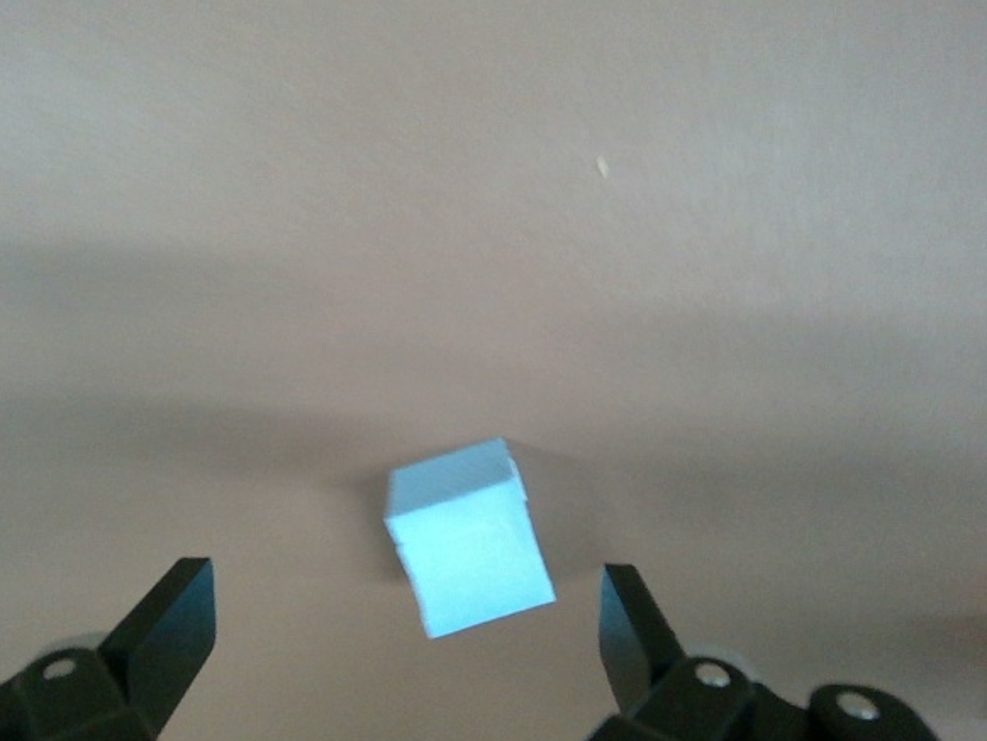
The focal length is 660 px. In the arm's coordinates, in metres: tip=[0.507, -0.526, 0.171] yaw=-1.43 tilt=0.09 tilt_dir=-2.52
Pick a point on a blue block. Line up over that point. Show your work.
Blue block: at (457, 519)
Going straight down, the gripper lands at: (415, 426)
Gap right in the image ≈ 0.017 m
Gap up in the image ≈ -0.024 m
Image right, in the arm's axes = (cos(yaw), sin(yaw)) = (cos(-1.43), sin(-1.43)) = (0.140, -0.990)
Image up, in the arm's axes = (-sin(yaw), cos(yaw)) = (0.990, 0.140)
Move = gap right × image right + gap up × image up = 0.017 × (0.140, -0.990) + (-0.024) × (0.990, 0.140) = (-0.021, -0.020) m
Goal = tip + move = (0.507, -0.526) + (-0.021, -0.020) = (0.486, -0.546) m
Distance to move = √((-0.021)² + (-0.020)²) = 0.029 m
Lined up before the move (within 0.02 m)? 0.029 ≥ 0.02, so no
